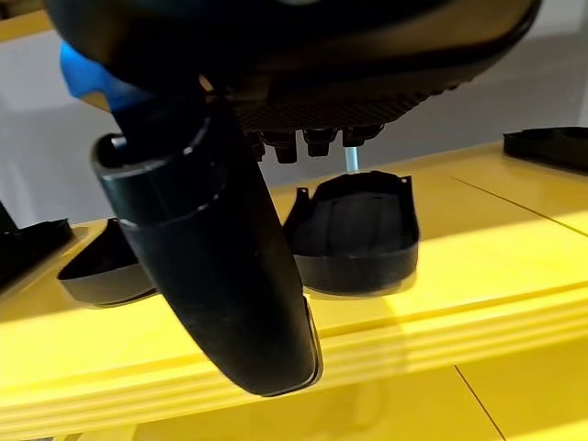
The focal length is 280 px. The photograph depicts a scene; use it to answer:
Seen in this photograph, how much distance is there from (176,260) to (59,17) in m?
0.04

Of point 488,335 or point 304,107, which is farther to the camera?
point 488,335

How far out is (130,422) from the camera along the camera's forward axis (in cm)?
20.1

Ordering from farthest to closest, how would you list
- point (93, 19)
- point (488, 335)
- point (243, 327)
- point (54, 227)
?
point (54, 227)
point (488, 335)
point (243, 327)
point (93, 19)

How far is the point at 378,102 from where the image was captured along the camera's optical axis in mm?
66

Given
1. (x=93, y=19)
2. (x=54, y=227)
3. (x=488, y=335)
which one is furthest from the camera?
(x=54, y=227)

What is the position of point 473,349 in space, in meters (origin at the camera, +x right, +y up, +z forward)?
(0.125, -0.086, 0.194)

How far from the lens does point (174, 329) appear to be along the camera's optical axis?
0.804 ft

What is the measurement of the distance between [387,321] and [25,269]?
52.1cm

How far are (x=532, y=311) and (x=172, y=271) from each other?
9.71 inches

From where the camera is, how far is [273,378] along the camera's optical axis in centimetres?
7.5

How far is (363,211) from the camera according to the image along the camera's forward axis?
0.36m

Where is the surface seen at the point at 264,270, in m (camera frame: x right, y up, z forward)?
(-0.007, -0.010, 0.063)

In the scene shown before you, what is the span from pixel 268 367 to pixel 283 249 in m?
0.03

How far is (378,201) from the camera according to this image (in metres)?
0.37

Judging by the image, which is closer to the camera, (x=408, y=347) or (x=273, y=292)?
(x=273, y=292)

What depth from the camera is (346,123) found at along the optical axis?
0.08 m

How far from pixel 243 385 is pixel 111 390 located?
188 mm

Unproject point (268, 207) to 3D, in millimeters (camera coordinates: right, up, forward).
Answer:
(-6, 5, 65)

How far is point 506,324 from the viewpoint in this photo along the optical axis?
0.20 meters

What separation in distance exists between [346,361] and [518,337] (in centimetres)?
12.1

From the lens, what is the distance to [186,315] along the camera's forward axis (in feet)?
0.20

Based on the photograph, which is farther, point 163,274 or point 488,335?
point 488,335
